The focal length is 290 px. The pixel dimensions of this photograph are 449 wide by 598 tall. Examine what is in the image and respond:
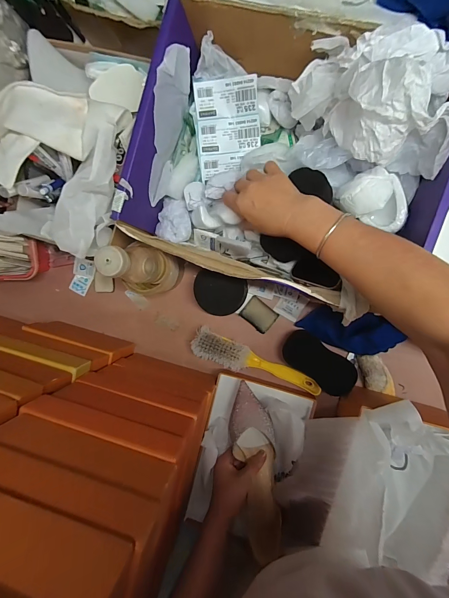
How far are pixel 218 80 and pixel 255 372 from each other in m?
0.48

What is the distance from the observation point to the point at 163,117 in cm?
41.0

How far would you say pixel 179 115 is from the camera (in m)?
0.46

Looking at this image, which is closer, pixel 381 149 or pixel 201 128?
pixel 381 149

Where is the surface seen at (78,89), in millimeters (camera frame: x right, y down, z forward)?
(-236, -340, 473)

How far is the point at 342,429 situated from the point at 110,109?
1.910ft

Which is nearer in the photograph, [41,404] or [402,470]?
[41,404]

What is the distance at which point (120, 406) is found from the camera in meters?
0.35

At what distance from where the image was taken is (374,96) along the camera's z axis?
310 mm

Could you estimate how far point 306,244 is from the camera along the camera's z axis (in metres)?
0.34

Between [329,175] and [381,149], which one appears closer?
[381,149]

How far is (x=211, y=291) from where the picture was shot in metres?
0.52

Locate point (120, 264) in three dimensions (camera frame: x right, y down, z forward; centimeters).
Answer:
(-13.2, -4.4, 37.1)

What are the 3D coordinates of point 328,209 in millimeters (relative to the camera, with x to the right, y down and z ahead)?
(117, -101, 330)

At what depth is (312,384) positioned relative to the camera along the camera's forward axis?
1.664 feet

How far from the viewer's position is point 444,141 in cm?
36.5

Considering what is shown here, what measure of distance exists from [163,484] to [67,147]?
43.8 centimetres

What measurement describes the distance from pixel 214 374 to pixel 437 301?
38.3cm

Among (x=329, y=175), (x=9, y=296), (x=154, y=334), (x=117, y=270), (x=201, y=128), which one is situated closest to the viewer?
(x=117, y=270)

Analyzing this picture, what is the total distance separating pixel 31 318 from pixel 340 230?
62.6cm

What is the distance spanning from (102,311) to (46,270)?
133 mm

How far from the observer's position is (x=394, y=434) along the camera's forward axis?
451 millimetres

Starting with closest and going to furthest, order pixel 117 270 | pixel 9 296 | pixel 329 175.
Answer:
1. pixel 117 270
2. pixel 329 175
3. pixel 9 296
